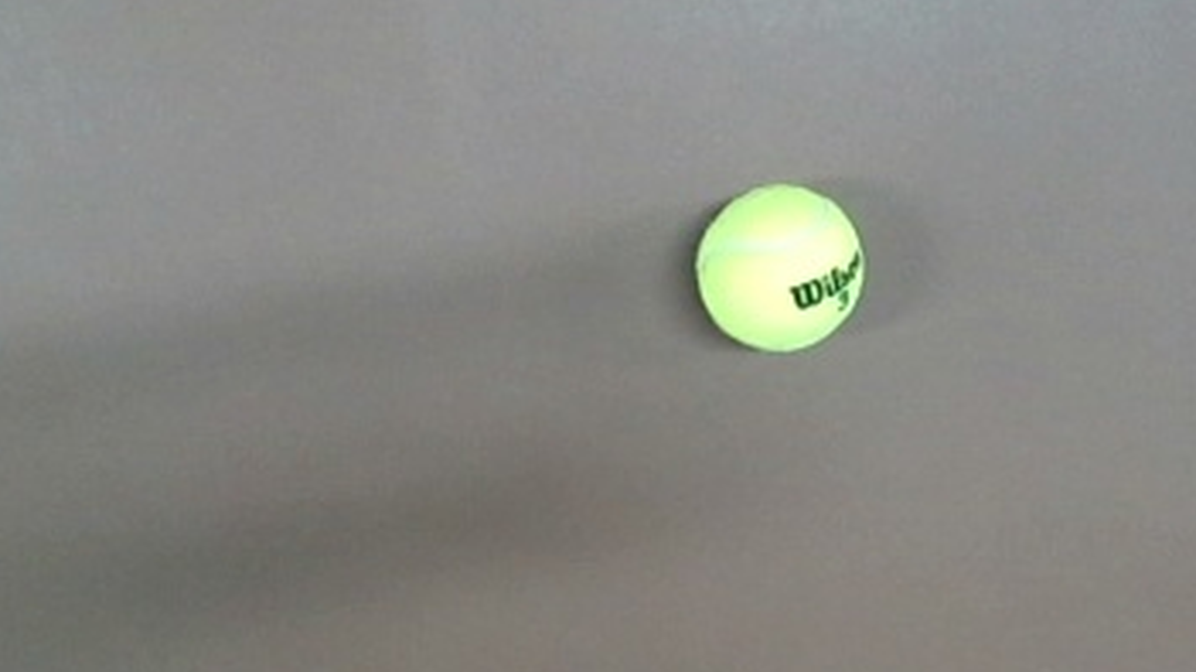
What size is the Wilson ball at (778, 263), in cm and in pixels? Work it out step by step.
Physical size ≈ 6.7 cm
Edges: (778, 185), (778, 353)
Size in the image = 353 − 185 = 168 px
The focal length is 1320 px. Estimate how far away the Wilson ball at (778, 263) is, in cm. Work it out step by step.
Depth = focal length × physical size ÷ size in the image = 1320 × 6.7 ÷ 168 = 52.6 cm
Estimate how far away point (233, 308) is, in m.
0.586
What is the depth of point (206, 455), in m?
0.602
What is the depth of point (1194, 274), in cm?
57.5
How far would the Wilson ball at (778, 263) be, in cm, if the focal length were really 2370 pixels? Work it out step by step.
Depth = focal length × physical size ÷ size in the image = 2370 × 6.7 ÷ 168 = 94.5 cm
